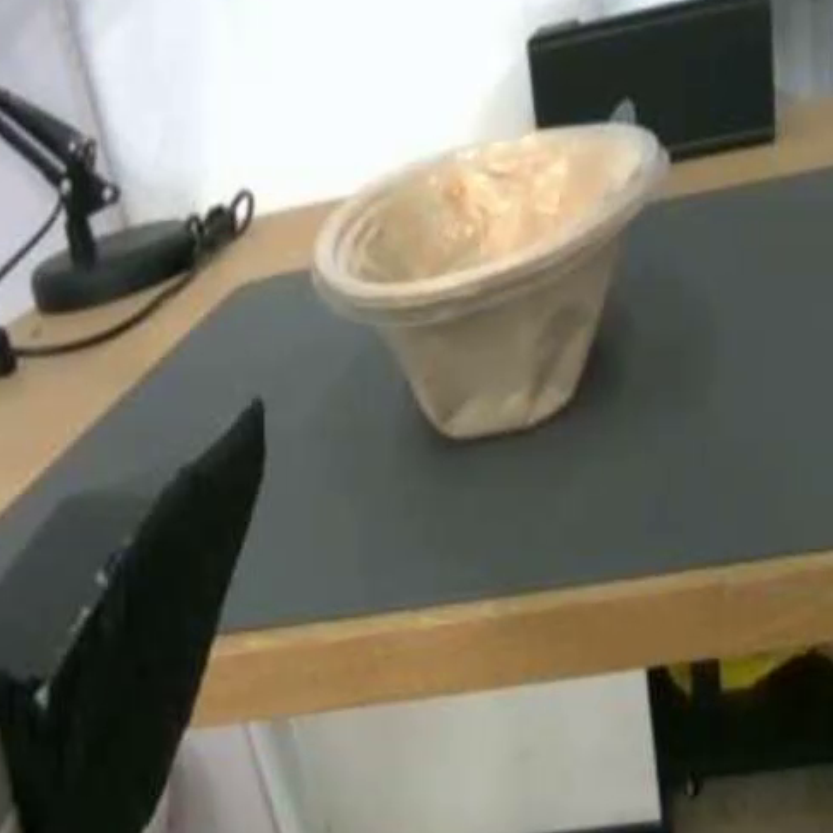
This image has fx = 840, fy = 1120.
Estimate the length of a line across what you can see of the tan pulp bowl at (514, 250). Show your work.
Actual size ≈ 14.9 cm
Opposite edges: (396, 354), (650, 133)
Apparent size = √((650 - 396)² + (354 - 133)²) = 337 px
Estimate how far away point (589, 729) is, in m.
1.144
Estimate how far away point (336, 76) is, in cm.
85.8
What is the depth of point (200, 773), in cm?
116.0
